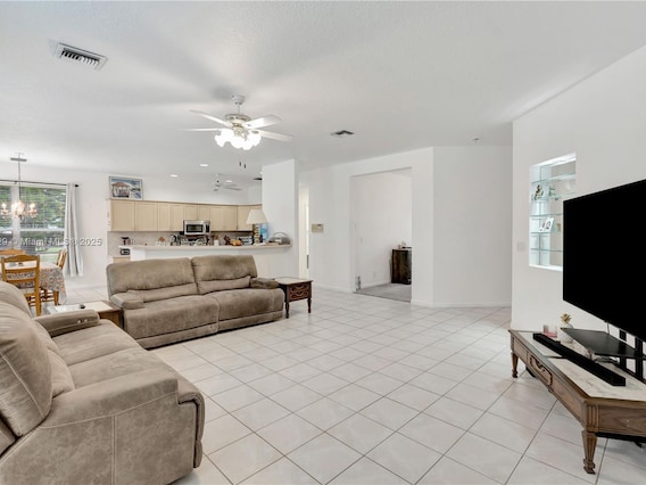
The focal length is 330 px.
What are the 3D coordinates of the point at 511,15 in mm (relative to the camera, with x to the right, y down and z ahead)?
(1234, -1487, 2197)

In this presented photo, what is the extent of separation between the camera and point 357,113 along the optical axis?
159 inches

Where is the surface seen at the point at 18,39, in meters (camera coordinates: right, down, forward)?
(-2.22, -1.48, 2.41)

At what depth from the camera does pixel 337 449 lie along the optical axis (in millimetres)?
2052

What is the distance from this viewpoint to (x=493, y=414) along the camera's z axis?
7.96ft

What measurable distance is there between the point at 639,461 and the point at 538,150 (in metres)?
3.10

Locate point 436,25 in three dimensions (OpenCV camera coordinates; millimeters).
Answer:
(780, -1494, 2305)

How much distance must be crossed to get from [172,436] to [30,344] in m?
0.79

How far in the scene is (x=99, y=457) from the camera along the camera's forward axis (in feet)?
4.94

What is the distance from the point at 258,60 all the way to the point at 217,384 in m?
2.76

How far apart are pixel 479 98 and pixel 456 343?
9.04 ft

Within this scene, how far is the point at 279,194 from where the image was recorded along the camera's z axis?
22.6 feet

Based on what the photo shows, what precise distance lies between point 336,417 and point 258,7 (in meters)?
2.78

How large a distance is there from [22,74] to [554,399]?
5.29 m

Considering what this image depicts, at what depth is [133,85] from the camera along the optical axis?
3181mm

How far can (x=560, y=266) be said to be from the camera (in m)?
3.70

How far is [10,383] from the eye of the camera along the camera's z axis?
1325 millimetres

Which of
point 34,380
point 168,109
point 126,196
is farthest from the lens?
point 126,196

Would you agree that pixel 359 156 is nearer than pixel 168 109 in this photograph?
No

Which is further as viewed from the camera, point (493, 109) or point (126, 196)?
point (126, 196)

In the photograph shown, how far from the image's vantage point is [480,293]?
19.0 ft

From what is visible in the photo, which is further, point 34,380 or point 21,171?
point 21,171

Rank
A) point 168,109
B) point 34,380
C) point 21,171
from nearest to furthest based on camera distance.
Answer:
point 34,380 → point 168,109 → point 21,171
